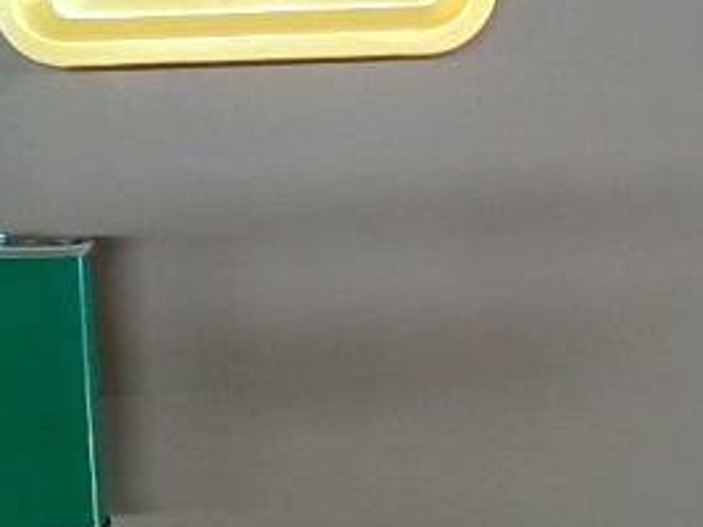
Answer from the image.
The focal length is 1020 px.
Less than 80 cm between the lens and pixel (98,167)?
yes

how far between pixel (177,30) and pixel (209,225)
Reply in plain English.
About 11.0 cm, straight-line.

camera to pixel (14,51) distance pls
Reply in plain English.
It's about 55.0 cm away.

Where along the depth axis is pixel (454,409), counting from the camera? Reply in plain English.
I'd say 60.3 cm.

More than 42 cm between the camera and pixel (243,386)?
yes

